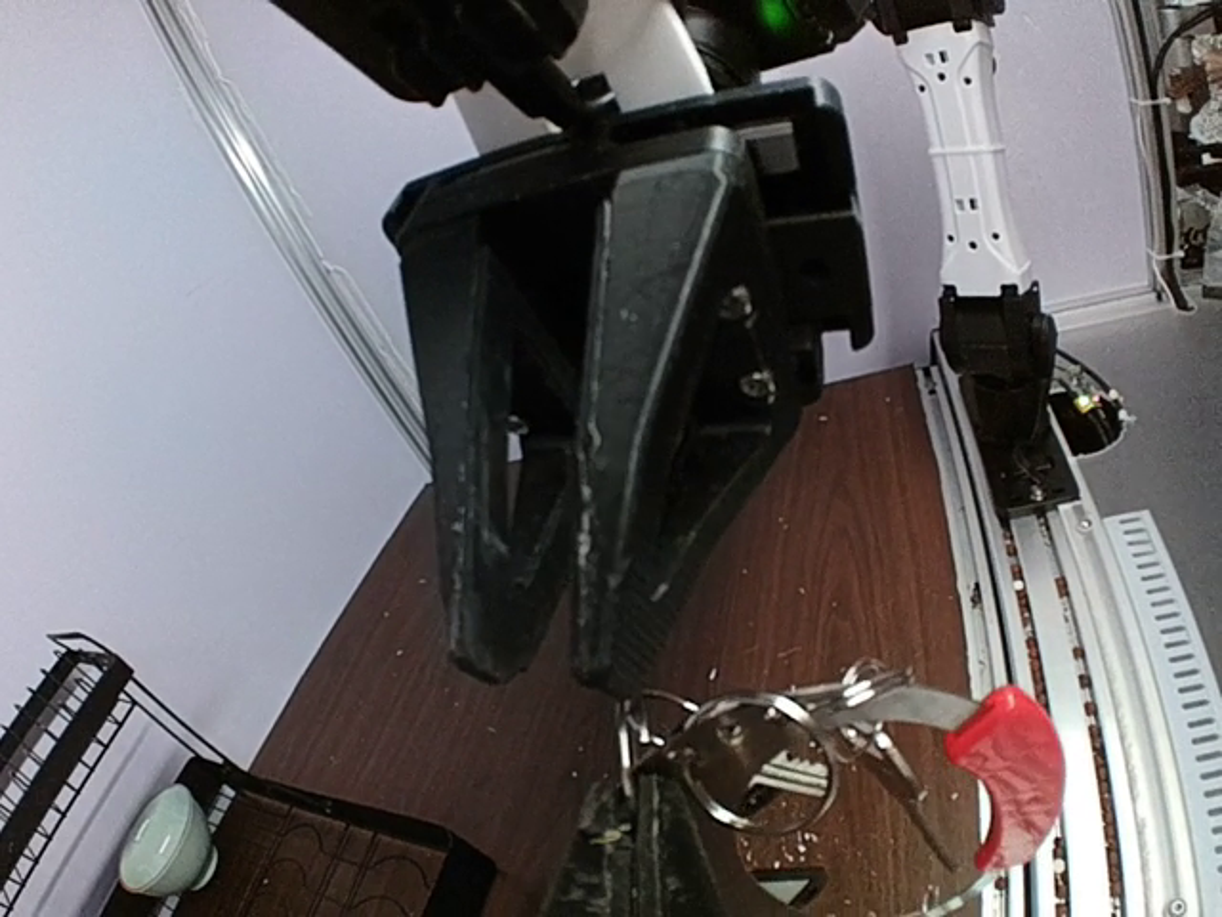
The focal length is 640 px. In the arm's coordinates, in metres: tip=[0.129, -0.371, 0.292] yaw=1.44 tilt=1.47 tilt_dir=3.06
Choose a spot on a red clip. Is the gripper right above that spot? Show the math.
Red clip: pixel (1007, 746)
Spot straight below the gripper: below the image
Offset right in the image ≈ 0.060 m
Offset up in the image ≈ 0.001 m
Image right, in the arm's axes = (cos(yaw), sin(yaw)) = (cos(1.44), sin(1.44)) = (0.130, 0.991)
Image up, in the arm's axes = (-sin(yaw), cos(yaw)) = (-0.991, 0.130)
Move = offset right · image right + offset up · image up = 0.060 · (0.130, 0.991) + 0.001 · (-0.991, 0.130) = (0.007, 0.060) m
New position = tip + move = (0.129, -0.371) + (0.007, 0.060) = (0.136, -0.311) m
Distance to move = √(0.007² + 0.060²) = 0.060 m
Lined up (within 0.02 m)? 0.060 ≥ 0.02, so no
